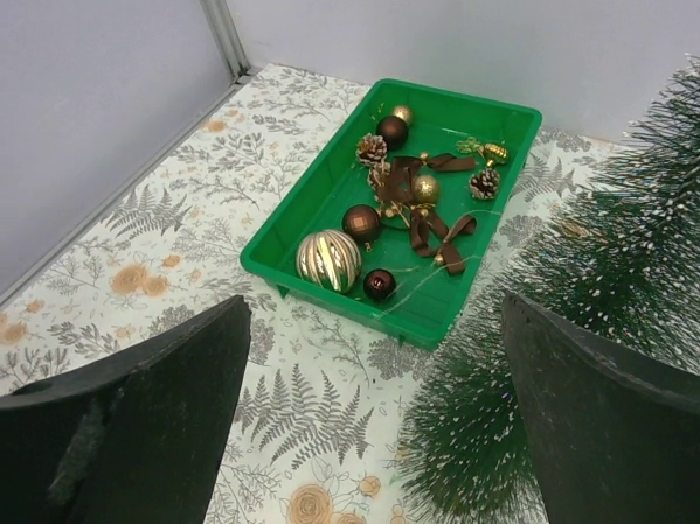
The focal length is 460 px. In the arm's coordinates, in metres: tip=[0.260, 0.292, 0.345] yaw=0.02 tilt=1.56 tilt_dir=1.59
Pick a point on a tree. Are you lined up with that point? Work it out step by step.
Tree: pixel (639, 262)
Going straight down, the gripper lands at: (424, 507)
Offset right in the picture ≈ 0.102 m
Offset up in the picture ≈ 0.029 m
Picture right, in the arm's axes = (cos(yaw), sin(yaw)) = (cos(0.02), sin(0.02)) = (1.000, 0.020)
Picture up, in the arm's axes = (-sin(yaw), cos(yaw)) = (-0.020, 1.000)
Move = offset right · picture right + offset up · picture up = 0.102 · (1.000, 0.020) + 0.029 · (-0.020, 1.000) = (0.101, 0.031) m
Target = tip + move = (0.260, 0.292) + (0.101, 0.031) = (0.361, 0.323) m
Distance to move = √(0.101² + 0.031²) = 0.106 m
Lined up (within 0.02 m)? 0.106 ≥ 0.02, so no
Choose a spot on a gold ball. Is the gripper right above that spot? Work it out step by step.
Gold ball: pixel (427, 188)
Going straight down, the gripper lands at: (424, 507)
Offset right in the picture ≈ 0.030 m
Offset up in the picture ≈ 0.346 m
Picture right, in the arm's axes = (cos(yaw), sin(yaw)) = (cos(0.02), sin(0.02)) = (1.000, 0.020)
Picture up, in the arm's axes = (-sin(yaw), cos(yaw)) = (-0.020, 1.000)
Move = offset right · picture right + offset up · picture up = 0.030 · (1.000, 0.020) + 0.346 · (-0.020, 1.000) = (0.023, 0.347) m
Target = tip + move = (0.260, 0.292) + (0.023, 0.347) = (0.283, 0.639) m
Distance to move = √(0.023² + 0.347²) = 0.348 m
Lined up (within 0.02 m)? 0.348 ≥ 0.02, so no
